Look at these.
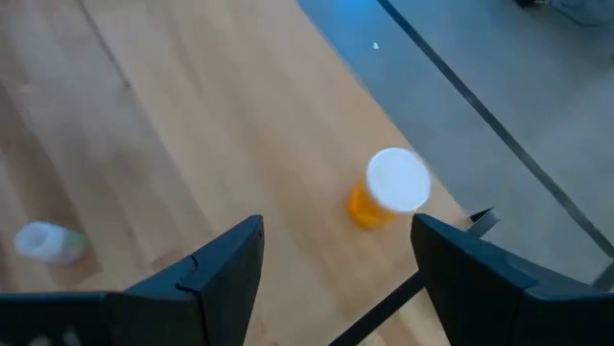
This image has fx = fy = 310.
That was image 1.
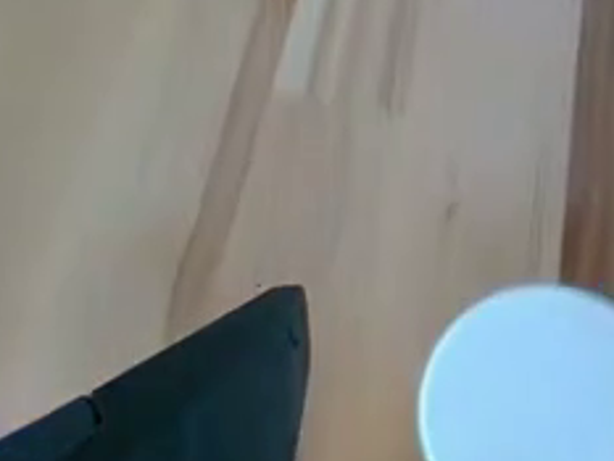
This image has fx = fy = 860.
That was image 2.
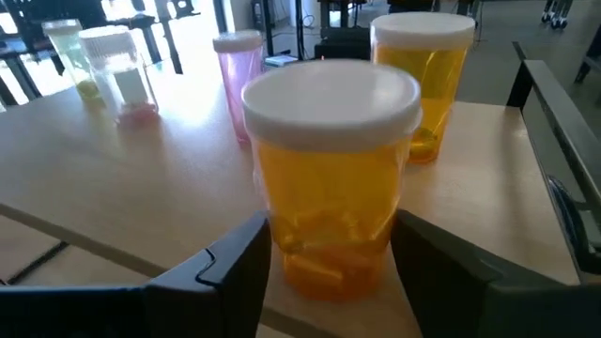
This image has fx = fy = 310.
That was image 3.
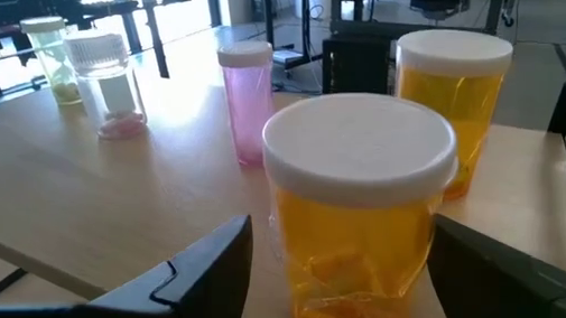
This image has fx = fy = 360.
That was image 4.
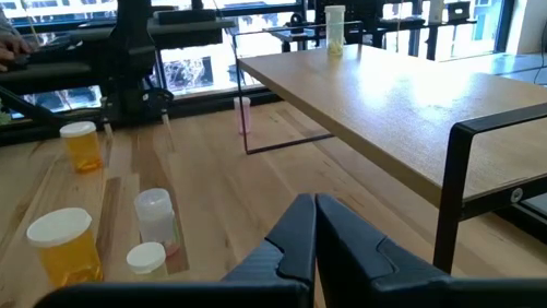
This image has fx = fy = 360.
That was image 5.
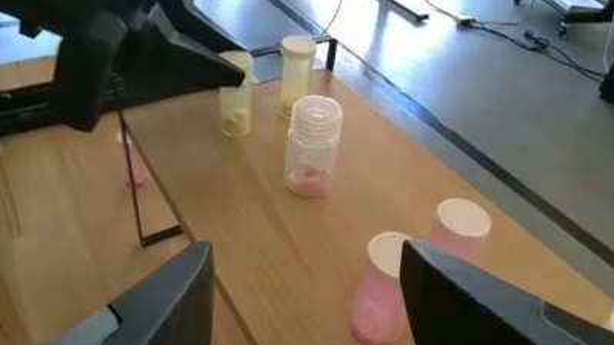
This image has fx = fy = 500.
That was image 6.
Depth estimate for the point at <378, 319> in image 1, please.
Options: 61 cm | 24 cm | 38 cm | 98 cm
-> 24 cm
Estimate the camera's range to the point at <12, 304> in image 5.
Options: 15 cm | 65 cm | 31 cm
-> 31 cm
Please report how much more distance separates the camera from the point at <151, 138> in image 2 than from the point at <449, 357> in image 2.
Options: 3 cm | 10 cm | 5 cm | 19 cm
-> 10 cm
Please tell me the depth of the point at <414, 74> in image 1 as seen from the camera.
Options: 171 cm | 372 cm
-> 171 cm
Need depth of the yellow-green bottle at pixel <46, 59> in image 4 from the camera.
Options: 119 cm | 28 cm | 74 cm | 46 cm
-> 28 cm
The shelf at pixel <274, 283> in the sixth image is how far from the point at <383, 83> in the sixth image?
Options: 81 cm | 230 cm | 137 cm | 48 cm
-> 230 cm
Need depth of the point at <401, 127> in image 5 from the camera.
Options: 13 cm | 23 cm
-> 23 cm
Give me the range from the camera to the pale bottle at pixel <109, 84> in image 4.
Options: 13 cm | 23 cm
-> 23 cm
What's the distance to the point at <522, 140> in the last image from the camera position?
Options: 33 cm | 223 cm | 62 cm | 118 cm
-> 223 cm
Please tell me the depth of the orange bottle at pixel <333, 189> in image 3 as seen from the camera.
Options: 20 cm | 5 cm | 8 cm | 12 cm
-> 8 cm
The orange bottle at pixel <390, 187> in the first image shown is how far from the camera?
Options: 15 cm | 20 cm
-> 20 cm
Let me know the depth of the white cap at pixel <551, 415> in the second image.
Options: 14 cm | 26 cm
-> 14 cm
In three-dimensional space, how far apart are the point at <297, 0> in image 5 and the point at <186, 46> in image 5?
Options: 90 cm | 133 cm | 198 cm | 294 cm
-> 294 cm
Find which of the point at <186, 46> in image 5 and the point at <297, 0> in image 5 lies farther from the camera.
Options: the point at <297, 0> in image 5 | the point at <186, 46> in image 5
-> the point at <297, 0> in image 5
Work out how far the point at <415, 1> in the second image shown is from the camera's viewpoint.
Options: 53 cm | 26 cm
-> 26 cm
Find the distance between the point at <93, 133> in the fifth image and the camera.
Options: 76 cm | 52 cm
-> 52 cm
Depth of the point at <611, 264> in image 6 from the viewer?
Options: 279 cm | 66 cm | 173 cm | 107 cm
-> 173 cm
